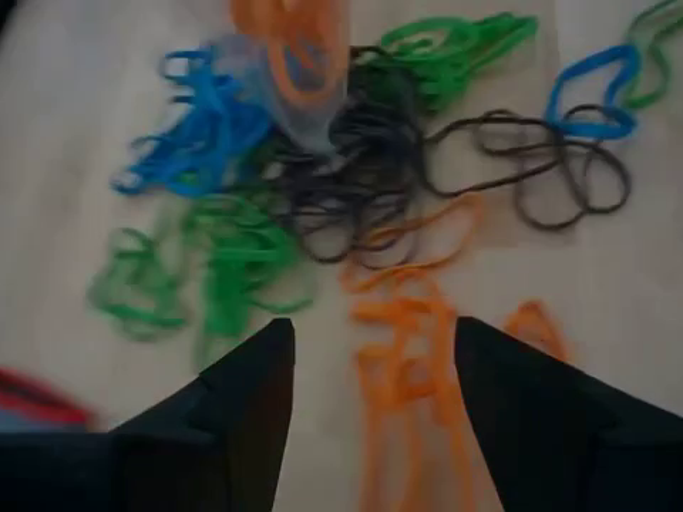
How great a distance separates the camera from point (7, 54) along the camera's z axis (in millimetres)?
414

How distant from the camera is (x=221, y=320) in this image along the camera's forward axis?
22.8 cm

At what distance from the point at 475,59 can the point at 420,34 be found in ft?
0.142

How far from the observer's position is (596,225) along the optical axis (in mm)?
206

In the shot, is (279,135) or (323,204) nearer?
(323,204)

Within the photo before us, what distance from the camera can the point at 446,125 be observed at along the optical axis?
25.0cm

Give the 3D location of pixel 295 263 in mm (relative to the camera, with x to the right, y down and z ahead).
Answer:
(-24, 4, 242)

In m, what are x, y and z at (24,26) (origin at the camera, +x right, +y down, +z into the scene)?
(-0.297, -0.215, 0.427)

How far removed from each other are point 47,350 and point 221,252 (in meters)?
0.124

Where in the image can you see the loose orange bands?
[407,354]

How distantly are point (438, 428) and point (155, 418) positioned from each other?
5.96 inches

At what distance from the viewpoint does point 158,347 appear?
245 millimetres

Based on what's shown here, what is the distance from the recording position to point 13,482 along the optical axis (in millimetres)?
35

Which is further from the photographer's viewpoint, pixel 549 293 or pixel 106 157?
pixel 106 157

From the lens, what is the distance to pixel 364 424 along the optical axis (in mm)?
198

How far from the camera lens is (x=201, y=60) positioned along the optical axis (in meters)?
0.323

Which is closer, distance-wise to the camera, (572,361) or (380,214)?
(572,361)
